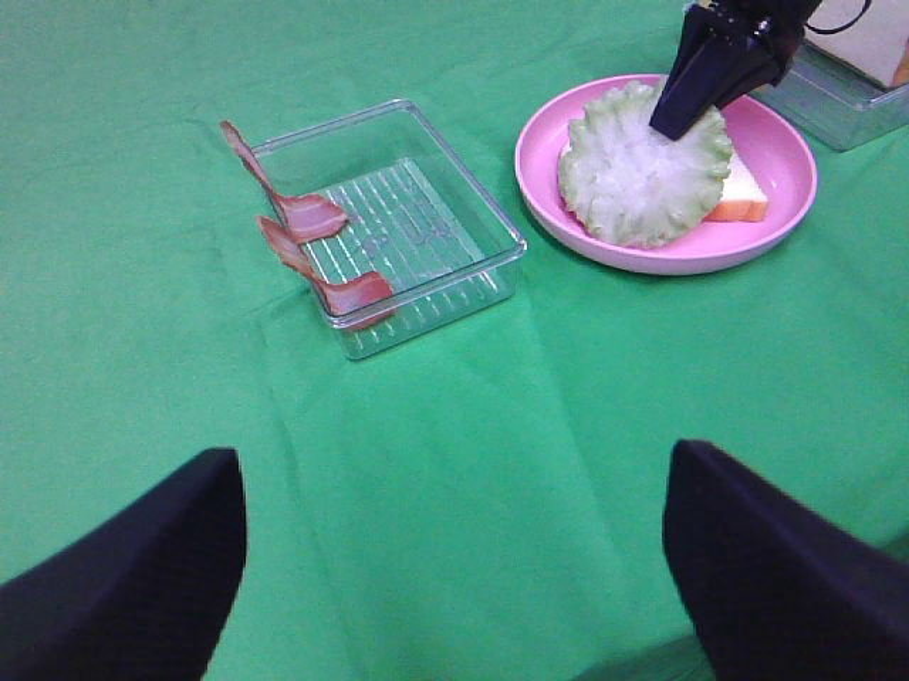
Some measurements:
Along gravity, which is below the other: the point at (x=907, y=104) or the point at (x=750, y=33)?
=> point at (x=907, y=104)
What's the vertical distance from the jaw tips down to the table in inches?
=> 9.6
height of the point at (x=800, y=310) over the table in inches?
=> 0.0
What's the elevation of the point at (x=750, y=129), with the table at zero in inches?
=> 0.8
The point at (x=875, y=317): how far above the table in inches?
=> 0.0
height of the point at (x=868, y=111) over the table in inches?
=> 1.3
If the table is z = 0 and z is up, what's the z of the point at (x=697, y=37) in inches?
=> 4.1
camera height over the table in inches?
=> 14.0
